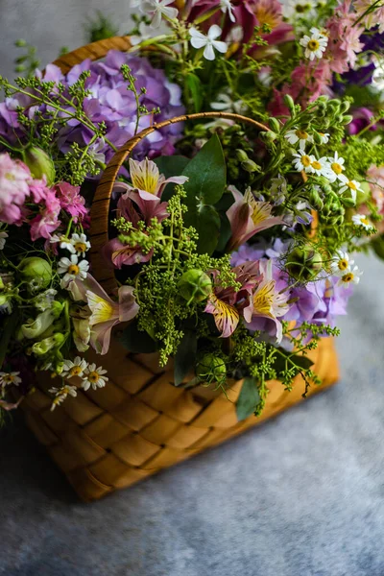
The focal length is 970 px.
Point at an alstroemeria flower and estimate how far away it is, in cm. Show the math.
Position in the image: (269, 300)
Edges: (266, 262), (276, 341)
Size in the image = sqrt((276 - 266)^2 + (341 - 262)^2) = 80 px
Physical size: about 5.4 cm
Depth = focal length * physical size / size in the image = 970 * 5.4 / 80 = 65.5 cm
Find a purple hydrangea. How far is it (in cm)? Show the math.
Position in the image: (301, 295)
Edges: (239, 248), (335, 317)
Size in the image = sqrt((335 - 239)^2 + (317 - 248)^2) = 118 px
Physical size: about 8.9 cm
Depth = focal length * physical size / size in the image = 970 * 8.9 / 118 = 73.2 cm
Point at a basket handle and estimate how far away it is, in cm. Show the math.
Position in the image: (108, 187)
Edges: (91, 262), (201, 112)
Size in the image = sqrt((201 - 91)^2 + (262 - 112)^2) = 186 px
Physical size: about 12.7 cm
Depth = focal length * physical size / size in the image = 970 * 12.7 / 186 = 66.2 cm
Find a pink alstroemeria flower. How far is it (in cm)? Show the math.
Position in the image: (104, 309)
Edges: (88, 274), (108, 350)
Size in the image = sqrt((108 - 88)^2 + (350 - 274)^2) = 79 px
Physical size: about 5.3 cm
Depth = focal length * physical size / size in the image = 970 * 5.3 / 79 = 65.1 cm
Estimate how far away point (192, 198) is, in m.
0.687
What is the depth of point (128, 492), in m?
0.843
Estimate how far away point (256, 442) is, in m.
0.900
